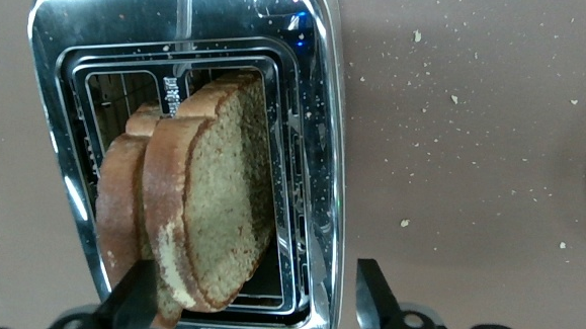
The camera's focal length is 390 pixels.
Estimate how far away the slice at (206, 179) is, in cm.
18.0
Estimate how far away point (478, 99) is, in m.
0.345
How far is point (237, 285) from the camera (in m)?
0.202
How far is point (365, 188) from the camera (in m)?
0.390
